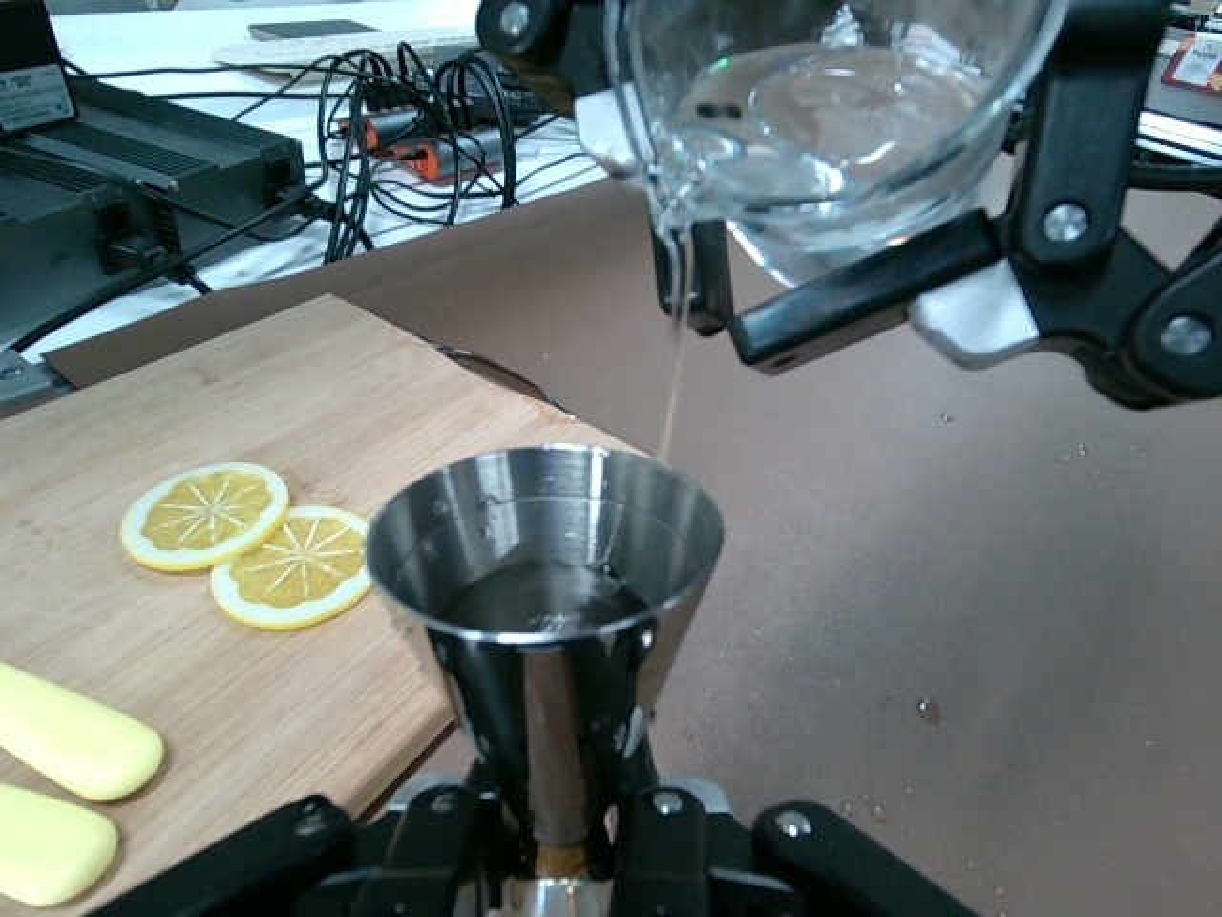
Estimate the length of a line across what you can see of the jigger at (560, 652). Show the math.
Real size ~ 3.7 cm
Endpoints: (453, 707), (707, 579)
Size in the image = sqrt((707 - 453)**2 + (707 - 579)**2) = 284 px
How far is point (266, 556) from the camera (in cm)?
27.7
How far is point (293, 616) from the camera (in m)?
0.259
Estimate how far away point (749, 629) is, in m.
0.314
